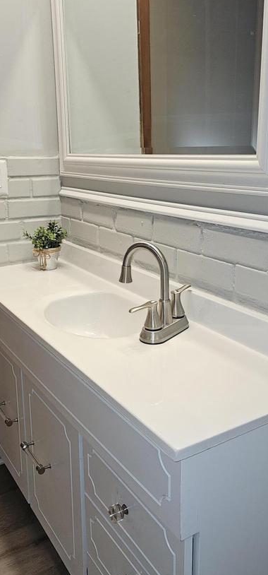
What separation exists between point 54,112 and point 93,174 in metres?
0.34

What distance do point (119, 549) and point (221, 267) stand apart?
0.60m

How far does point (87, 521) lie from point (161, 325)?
1.56 ft

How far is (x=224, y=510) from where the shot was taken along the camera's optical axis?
80cm

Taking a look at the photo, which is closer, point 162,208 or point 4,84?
point 162,208

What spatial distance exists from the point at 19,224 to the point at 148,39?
760 millimetres

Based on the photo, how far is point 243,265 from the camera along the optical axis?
1023 millimetres

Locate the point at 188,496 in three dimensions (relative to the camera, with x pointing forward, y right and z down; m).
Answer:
(0.74, 0.08, 0.30)

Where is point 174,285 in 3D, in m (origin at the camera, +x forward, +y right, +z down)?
(1.22, 0.10, -0.01)

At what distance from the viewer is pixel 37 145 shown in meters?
1.68

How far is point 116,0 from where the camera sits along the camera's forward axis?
4.43ft

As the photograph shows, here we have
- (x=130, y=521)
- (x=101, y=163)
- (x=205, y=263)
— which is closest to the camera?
(x=130, y=521)

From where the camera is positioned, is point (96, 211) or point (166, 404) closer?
point (166, 404)

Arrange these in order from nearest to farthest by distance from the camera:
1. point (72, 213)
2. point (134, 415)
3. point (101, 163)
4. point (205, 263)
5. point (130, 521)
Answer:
point (134, 415), point (130, 521), point (205, 263), point (101, 163), point (72, 213)

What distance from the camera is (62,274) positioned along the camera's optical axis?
1616 millimetres

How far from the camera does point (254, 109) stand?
0.93 meters

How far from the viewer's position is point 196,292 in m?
1.15

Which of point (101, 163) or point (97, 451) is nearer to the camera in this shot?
point (97, 451)

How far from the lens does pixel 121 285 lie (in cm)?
145

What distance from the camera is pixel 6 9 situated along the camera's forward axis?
1525 mm

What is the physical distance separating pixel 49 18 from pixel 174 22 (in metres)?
0.67

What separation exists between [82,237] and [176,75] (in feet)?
2.22

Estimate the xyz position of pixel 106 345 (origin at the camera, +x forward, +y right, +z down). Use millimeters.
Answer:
(1055, -58, 120)
